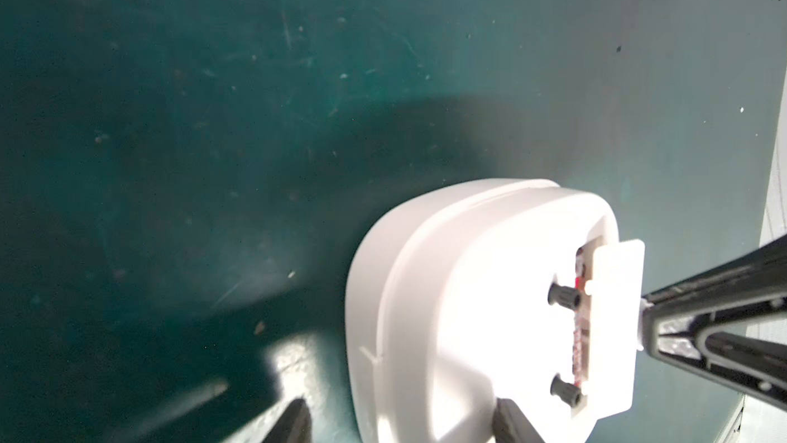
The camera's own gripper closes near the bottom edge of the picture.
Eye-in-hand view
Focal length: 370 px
What's the remaining forward stroke to the white cover at (615,329)?
2.7 cm
How far apart sideways are the gripper tips and the white cover at (615,329), and in what direction?
Right by 6.7 cm
Find how much the white cover at (615,329) is above or below the end effector axis, per the wrist camera.
Up by 0.5 cm
